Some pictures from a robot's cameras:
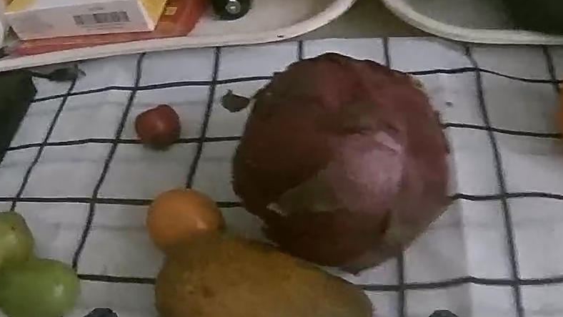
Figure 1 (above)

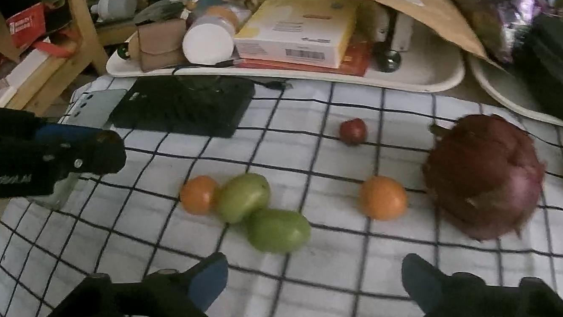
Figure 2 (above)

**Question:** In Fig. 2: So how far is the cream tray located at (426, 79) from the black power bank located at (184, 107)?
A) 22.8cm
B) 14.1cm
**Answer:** A) 22.8cm

